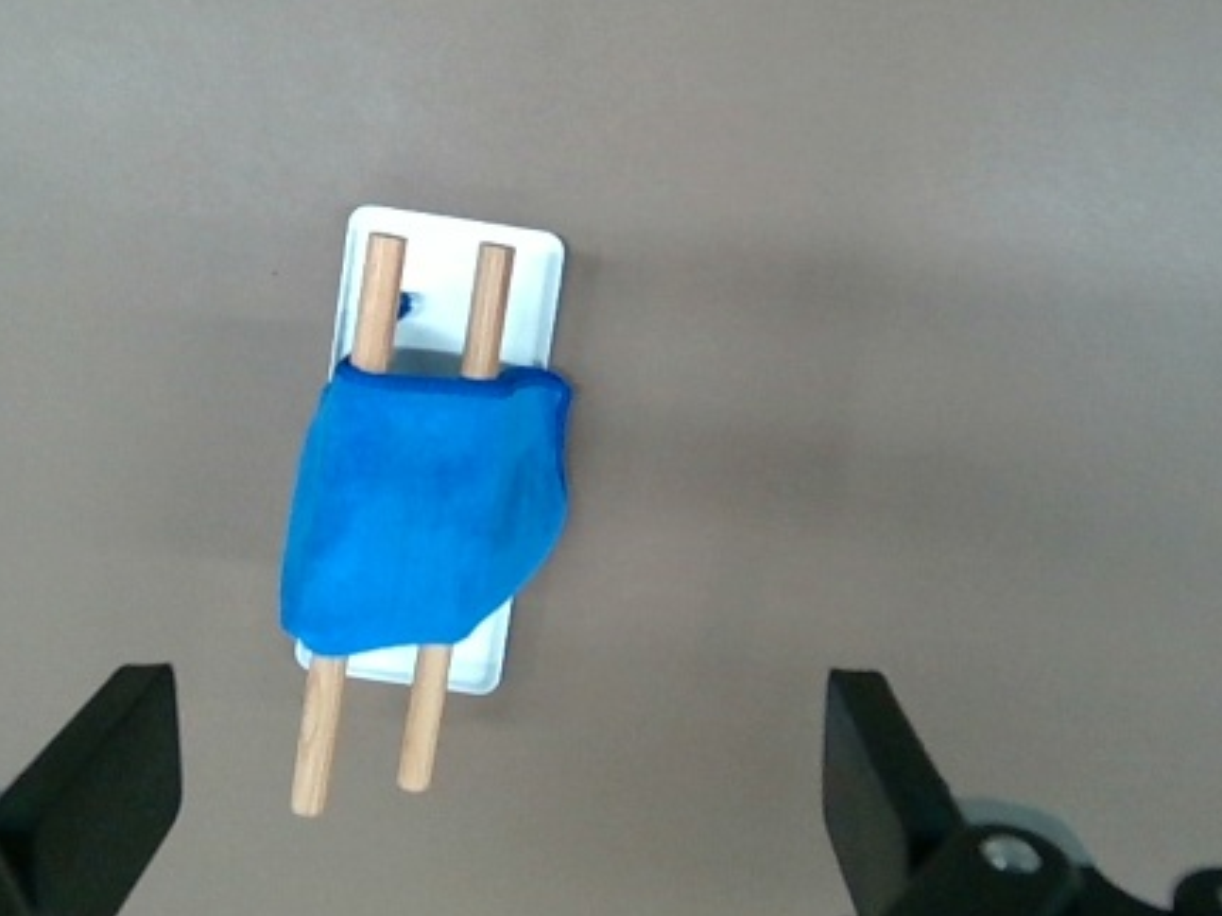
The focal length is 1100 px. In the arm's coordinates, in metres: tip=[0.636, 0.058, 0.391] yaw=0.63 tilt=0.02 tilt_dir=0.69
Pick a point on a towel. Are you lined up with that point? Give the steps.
Towel: at (426, 506)
Where the gripper would land: (533, 401)
Offset right in the image ≈ -0.043 m
Offset up in the image ≈ -0.033 m
Image right, in the arm's axes = (cos(yaw), sin(yaw)) = (cos(0.63), sin(0.63)) = (0.808, 0.589)
Image up, in the arm's axes = (-sin(yaw), cos(yaw)) = (-0.589, 0.808)
Move = offset right * image right + offset up * image up = -0.043 * (0.808, 0.589) + (-0.033) * (-0.589, 0.808) = (-0.015, -0.052) m
Goal = tip + move = (0.636, 0.058) + (-0.015, -0.052) = (0.621, 0.006) m
Length of the move = sqrt((-0.015)^2 + (-0.052)^2) = 0.054 m
Lined up (within 0.02 m)? 0.054 >= 0.02, so no
